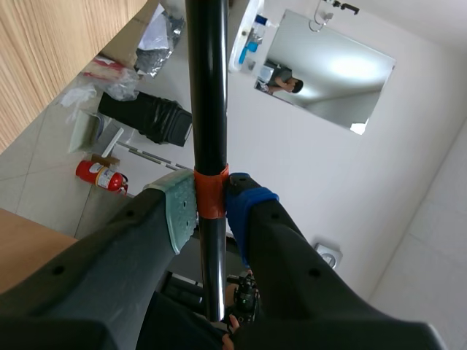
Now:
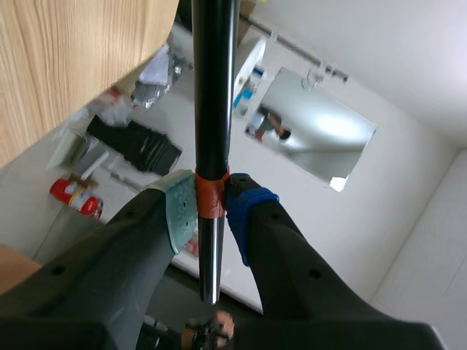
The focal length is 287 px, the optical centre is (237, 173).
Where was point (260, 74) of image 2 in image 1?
[263, 22]
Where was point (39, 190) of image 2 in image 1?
[65, 174]
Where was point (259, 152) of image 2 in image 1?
[272, 105]
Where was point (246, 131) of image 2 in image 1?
[256, 87]
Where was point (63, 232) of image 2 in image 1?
[96, 211]
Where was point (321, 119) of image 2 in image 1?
[334, 62]
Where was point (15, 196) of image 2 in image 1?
[45, 182]
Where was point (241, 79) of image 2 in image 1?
[244, 30]
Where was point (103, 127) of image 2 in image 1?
[114, 103]
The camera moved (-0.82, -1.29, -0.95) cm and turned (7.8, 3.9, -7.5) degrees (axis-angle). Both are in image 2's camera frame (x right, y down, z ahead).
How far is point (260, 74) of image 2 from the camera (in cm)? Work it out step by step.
In image 1: (263, 22)
Lens distortion: small
Without the rotation = (263, 22) rotated by (-7.8, -3.9, 7.5) degrees = (258, 72)
Disparity in x = 258 − 260 = -2 px, too small to triangulate
Estimated depth ≈ 214.0 cm
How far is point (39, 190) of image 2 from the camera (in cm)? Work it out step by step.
In image 1: (65, 174)
Lens distortion: small
Without the rotation = (65, 174) rotated by (-7.8, -3.9, 7.5) degrees = (35, 189)
Disparity in x = 35 − 39 = -4 px, too small to triangulate
Estimated depth ≈ 181.2 cm
